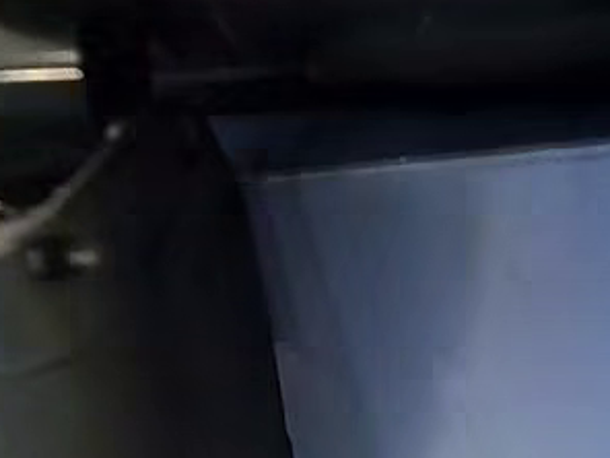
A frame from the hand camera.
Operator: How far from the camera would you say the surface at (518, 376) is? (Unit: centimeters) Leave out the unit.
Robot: 6.7
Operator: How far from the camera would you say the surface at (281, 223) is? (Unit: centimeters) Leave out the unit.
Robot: 6.7
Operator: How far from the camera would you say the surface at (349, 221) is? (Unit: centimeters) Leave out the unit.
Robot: 6.5
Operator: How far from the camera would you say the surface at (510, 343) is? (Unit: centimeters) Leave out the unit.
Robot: 6.6
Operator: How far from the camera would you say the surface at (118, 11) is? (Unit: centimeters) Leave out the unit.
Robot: 6.0
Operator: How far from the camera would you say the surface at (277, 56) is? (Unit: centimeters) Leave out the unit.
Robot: 6.5
